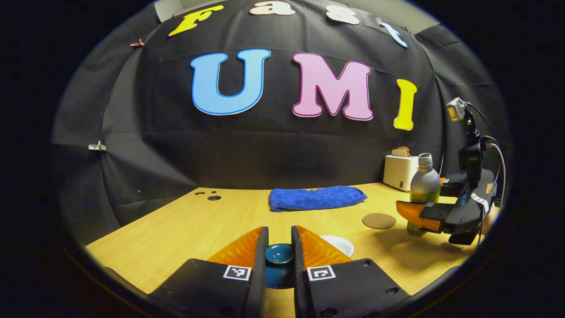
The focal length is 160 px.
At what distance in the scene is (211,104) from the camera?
1.655 ft

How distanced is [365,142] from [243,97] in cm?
54.5

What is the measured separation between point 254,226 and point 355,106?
24.36 inches

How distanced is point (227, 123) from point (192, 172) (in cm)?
29.1

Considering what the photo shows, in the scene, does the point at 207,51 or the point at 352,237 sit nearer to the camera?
the point at 352,237

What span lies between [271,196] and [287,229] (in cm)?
20.9

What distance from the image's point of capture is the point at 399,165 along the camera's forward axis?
0.533 metres

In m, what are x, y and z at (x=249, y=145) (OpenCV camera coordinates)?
(-0.127, -0.060, 0.577)

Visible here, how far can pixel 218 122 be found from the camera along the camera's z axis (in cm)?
53.8

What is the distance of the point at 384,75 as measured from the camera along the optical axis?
543 mm

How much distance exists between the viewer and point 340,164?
0.629m

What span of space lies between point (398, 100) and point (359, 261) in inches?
33.57

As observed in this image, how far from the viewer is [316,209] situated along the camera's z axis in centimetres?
45.3

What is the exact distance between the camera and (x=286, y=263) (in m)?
0.078

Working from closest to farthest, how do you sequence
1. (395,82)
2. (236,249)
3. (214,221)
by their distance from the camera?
1. (236,249)
2. (214,221)
3. (395,82)

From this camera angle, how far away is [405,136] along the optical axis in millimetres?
611

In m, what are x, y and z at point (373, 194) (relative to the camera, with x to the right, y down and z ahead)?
(0.368, 0.162, 0.530)

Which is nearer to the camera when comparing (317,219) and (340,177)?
(317,219)

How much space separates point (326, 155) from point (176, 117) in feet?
2.118

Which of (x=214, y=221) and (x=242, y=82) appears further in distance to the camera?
(x=242, y=82)

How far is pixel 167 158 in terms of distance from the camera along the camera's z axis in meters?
0.543

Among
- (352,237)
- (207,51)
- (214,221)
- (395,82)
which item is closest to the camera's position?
(352,237)

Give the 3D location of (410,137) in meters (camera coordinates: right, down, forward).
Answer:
(0.693, -0.132, 0.612)
